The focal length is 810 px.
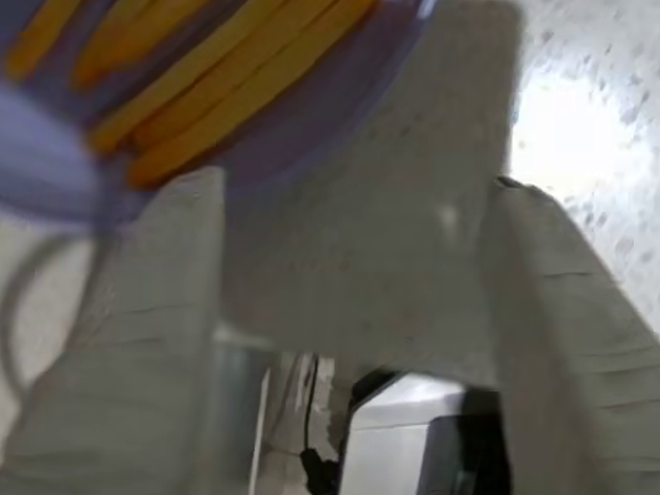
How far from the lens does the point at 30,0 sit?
240mm

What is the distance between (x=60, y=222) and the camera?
236 millimetres

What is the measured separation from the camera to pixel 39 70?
0.245 m

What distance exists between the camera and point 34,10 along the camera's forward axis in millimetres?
240

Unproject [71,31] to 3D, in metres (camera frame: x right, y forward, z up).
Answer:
(-0.079, 0.242, 0.066)

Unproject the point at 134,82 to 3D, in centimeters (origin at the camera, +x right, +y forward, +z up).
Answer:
(-6.0, 24.5, 5.1)

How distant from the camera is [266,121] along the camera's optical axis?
9.34 inches

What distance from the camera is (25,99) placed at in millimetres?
245

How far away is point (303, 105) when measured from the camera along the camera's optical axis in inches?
9.16

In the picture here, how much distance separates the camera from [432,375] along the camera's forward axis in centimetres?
26.8

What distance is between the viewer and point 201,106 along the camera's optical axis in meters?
0.234
